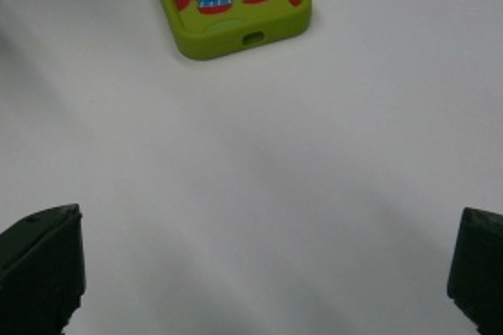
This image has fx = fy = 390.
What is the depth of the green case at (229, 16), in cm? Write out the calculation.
Actual size ≈ 7.3 cm
Edges: (168, 16), (309, 16)
Apparent size = 309 - 168 = 141 px
Depth = focal length * actual size / apparent size = 390 * 7.3 / 141 = 20.2 cm
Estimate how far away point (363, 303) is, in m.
0.13
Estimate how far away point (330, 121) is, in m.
0.18
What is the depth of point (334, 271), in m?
0.14
